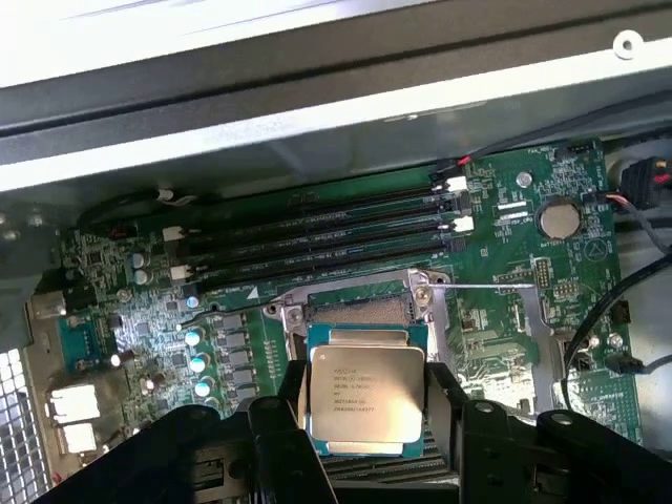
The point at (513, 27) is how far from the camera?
7.3 centimeters
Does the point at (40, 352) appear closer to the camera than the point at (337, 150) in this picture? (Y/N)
N
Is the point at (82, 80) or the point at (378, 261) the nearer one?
The point at (82, 80)
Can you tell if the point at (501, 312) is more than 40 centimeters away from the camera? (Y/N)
N
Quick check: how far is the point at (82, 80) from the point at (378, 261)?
17.1 centimeters
